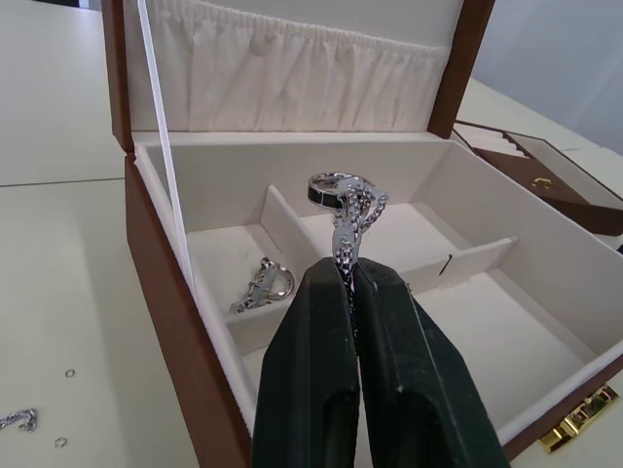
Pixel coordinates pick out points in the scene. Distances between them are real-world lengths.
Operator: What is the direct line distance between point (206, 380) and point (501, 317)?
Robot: 184 mm
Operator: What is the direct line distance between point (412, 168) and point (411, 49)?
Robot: 78 mm
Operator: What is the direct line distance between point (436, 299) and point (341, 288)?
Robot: 159 mm
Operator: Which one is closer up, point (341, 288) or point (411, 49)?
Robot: Point (341, 288)
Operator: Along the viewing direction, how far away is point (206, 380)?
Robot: 109 mm
